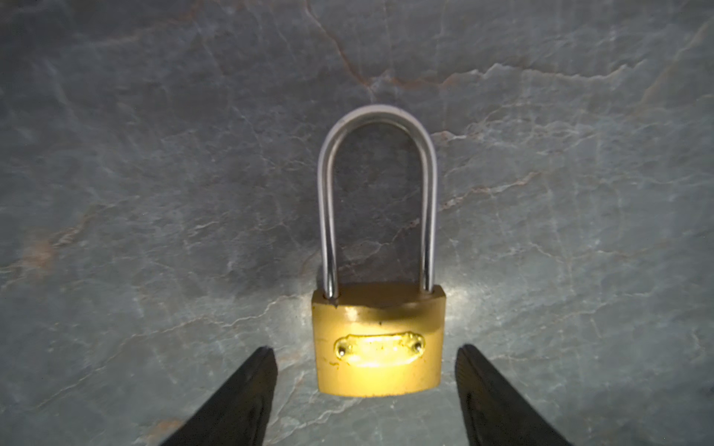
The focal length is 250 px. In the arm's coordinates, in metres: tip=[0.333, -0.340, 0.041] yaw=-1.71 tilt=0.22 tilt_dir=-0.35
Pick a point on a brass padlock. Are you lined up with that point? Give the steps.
Brass padlock: at (376, 328)
Spot straight below the gripper: (357, 342)
Offset right in the image ≈ 0.007 m
Offset up in the image ≈ 0.006 m
Image right, in the arm's axes = (cos(yaw), sin(yaw)) = (cos(-1.71), sin(-1.71)) = (-0.139, -0.990)
Image up, in the arm's axes = (-sin(yaw), cos(yaw)) = (0.990, -0.139)
Move = offset right * image right + offset up * image up = 0.007 * (-0.139, -0.990) + 0.006 * (0.990, -0.139) = (0.005, -0.008) m
Target = tip + move = (0.333, -0.340) + (0.005, -0.008) = (0.338, -0.348) m
Distance to move = sqrt(0.005^2 + (-0.008)^2) = 0.009 m
Lined up (within 0.02 m)? 0.009 < 0.02, so yes
